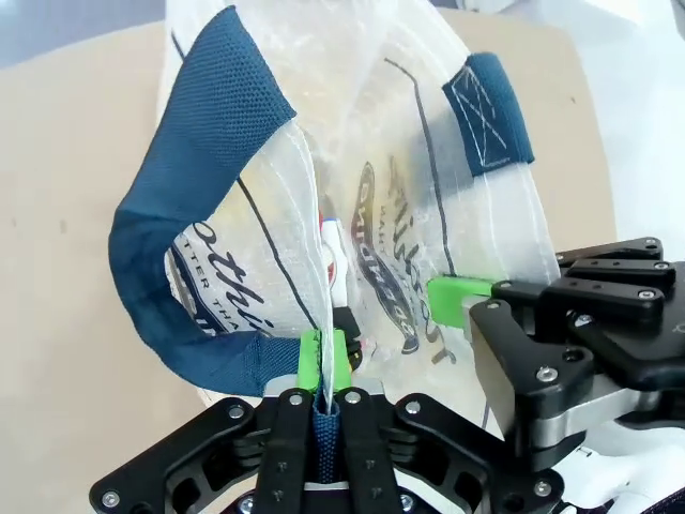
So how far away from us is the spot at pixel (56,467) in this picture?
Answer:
303 millimetres.
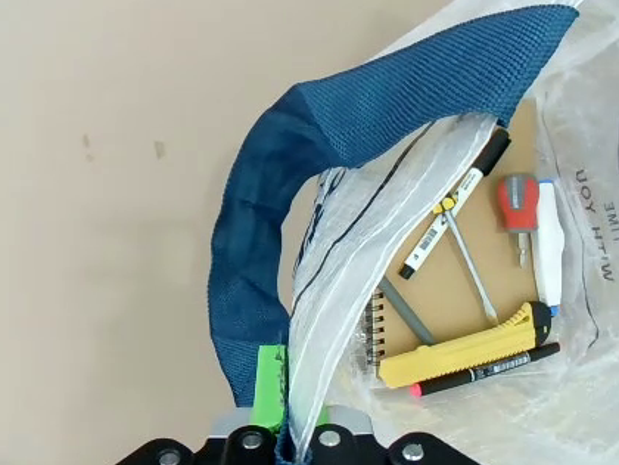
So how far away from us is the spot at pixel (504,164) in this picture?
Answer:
391 millimetres.
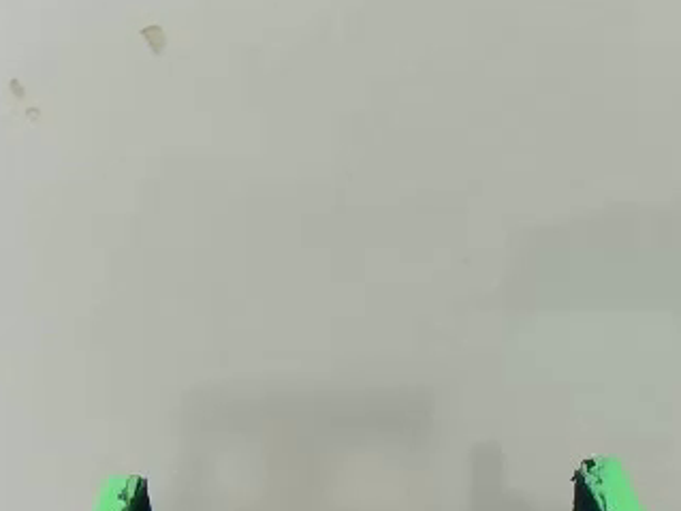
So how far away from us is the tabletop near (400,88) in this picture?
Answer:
262 millimetres.
